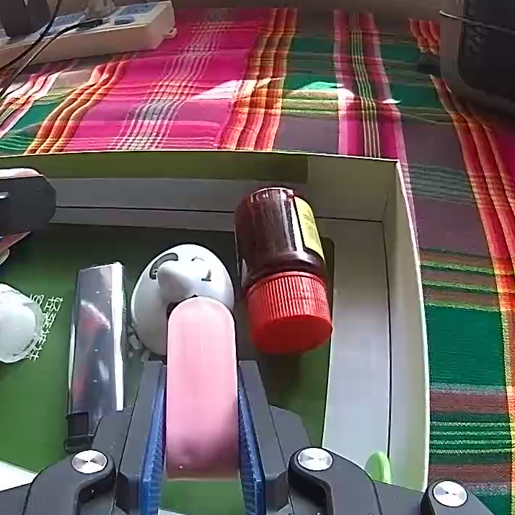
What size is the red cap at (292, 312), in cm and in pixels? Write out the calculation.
Physical size ≈ 2.6 cm
Edge pixels: (248, 321), (328, 306)
Size in the image = √((328 - 248)² + (321 - 306)²) = 81 px
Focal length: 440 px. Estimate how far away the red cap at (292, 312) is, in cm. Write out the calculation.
Distance from the camera = focal length · physical size / size in the image = 440 · 2.6 / 81 = 14.1 cm
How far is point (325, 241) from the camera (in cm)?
18.3
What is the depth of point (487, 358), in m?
0.139
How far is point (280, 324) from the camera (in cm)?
13.4
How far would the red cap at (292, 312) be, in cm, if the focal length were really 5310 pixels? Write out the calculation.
Distance from the camera = focal length · physical size / size in the image = 5310 · 2.6 / 81 = 170.4 cm
